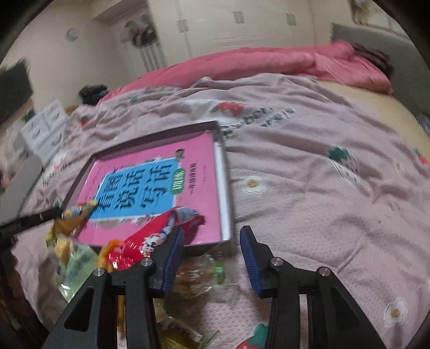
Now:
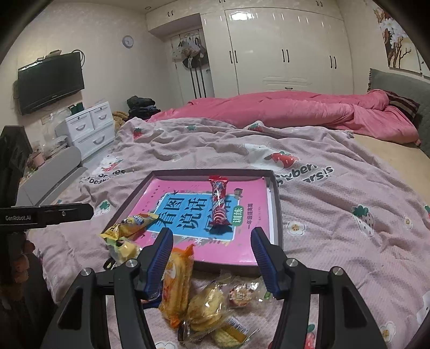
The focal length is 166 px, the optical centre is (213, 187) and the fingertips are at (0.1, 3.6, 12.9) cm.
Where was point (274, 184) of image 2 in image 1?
[220, 135]
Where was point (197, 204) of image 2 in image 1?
[134, 178]
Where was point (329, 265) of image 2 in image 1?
[305, 231]
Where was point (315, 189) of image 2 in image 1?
[275, 133]
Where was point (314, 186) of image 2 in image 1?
[273, 131]
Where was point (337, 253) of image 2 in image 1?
[316, 210]
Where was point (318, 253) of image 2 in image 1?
[287, 214]
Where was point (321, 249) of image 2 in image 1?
[291, 208]
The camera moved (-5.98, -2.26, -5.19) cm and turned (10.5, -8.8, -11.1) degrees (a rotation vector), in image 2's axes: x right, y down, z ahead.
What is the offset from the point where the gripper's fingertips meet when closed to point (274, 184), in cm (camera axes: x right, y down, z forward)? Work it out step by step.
In image 1: (220, 135)
Lens distortion: too large to triangulate
Depth by eye ≈ 31.7 cm
Right of the camera ≈ 12.4 cm
Down from the camera ≈ -0.8 cm
From the fingertips = (right, down, depth) - fingertips = (12.4, -0.8, 31.7) - (0.1, 3.6, 12.9) = (12.3, -4.4, 18.8) cm
Would closing now pinch that exact spot? no
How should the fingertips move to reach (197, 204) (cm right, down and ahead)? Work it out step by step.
In image 1: (134, 178)
Lens distortion: too large to triangulate
Depth by eye ≈ 32.9 cm
Right of the camera = (x - centre x) * depth / focal length = (197 - 213) * 32.9 / 166 = -3.2 cm
Down from the camera = (y - centre y) * depth / focal length = (204 - 187) * 32.9 / 166 = 3.4 cm
From the fingertips = (right, down, depth) - fingertips = (-3.2, 3.4, 32.9) - (0.1, 3.6, 12.9) = (-3.3, -0.2, 20.0) cm
Would closing now pinch that exact spot? no
